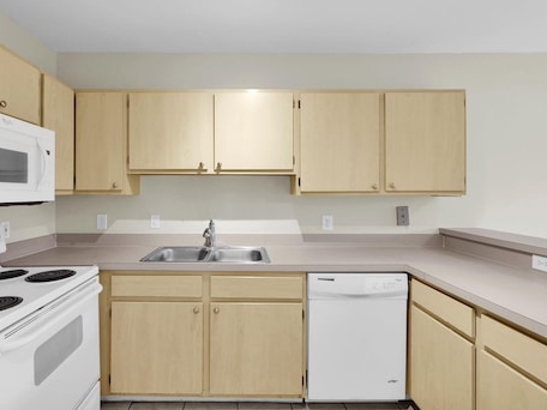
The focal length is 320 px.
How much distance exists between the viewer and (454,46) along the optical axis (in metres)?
2.54

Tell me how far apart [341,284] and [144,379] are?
4.26 ft

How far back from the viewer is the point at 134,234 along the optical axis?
245 centimetres

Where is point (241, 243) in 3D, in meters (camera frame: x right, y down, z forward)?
(-0.26, 0.30, 2.53)

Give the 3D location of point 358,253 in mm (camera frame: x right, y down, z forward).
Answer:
(568, 327, 2332)

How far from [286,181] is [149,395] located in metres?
1.69

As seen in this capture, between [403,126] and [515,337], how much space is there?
56.3 inches

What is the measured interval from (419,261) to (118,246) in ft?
6.94

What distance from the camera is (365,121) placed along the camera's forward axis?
7.43 feet

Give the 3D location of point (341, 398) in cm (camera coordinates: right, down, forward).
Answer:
(38, 113, 203)

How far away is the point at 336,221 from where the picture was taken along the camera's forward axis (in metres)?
2.63

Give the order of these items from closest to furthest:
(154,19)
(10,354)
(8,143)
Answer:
(10,354), (8,143), (154,19)

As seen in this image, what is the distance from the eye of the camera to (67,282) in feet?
4.81

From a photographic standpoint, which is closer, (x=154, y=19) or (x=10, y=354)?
(x=10, y=354)

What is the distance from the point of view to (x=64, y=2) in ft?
5.68

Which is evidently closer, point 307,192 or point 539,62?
point 307,192

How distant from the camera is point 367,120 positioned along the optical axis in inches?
89.2

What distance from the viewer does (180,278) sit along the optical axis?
191cm

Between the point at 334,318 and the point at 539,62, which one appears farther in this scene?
the point at 539,62

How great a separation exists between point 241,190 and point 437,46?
1.84m

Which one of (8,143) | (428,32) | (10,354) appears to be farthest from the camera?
(428,32)

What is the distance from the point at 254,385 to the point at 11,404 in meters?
1.25

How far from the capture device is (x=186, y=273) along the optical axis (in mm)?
1913
